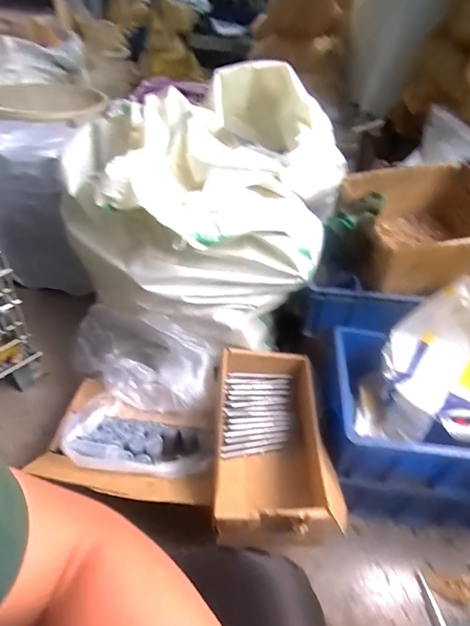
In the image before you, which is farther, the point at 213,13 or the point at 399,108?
the point at 213,13

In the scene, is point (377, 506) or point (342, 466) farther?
point (377, 506)

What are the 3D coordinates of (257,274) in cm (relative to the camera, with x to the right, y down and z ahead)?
(4.6, -7.9, 80.4)

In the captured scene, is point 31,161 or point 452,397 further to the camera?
point 31,161

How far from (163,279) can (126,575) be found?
590mm

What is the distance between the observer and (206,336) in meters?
0.915

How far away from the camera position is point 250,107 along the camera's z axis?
933 mm

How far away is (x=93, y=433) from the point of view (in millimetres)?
830

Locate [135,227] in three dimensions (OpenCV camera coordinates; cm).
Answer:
(-18.9, -16.3, 74.7)

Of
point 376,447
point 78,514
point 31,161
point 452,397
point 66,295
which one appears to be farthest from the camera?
point 66,295

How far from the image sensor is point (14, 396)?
1004 millimetres

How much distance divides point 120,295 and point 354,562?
0.732 m

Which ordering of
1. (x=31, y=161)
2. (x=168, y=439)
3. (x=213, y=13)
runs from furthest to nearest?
(x=213, y=13) → (x=31, y=161) → (x=168, y=439)

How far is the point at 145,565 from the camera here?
27.6 centimetres

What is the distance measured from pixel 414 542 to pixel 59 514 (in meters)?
0.796

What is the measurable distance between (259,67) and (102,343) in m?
0.729

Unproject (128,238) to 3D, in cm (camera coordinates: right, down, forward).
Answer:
(-21.5, -15.1, 79.2)

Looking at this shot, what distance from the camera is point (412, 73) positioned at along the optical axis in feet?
4.431

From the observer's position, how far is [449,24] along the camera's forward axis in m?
1.261

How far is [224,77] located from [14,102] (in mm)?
742

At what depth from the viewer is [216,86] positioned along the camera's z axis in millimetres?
847

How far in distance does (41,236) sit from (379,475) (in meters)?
1.025

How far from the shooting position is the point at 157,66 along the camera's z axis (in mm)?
1861
